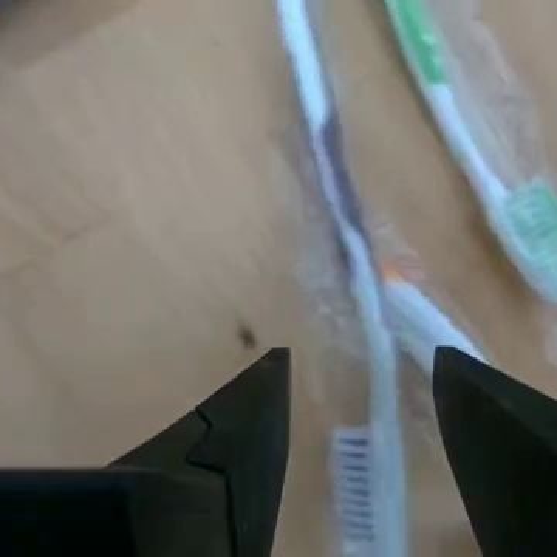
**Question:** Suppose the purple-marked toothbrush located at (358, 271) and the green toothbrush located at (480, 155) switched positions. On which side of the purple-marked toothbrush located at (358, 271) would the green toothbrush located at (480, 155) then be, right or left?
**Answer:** left

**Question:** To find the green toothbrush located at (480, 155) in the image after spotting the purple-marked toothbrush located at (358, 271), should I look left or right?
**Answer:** right

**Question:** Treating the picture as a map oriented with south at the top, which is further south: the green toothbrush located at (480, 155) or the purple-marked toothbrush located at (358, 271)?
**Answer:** the green toothbrush

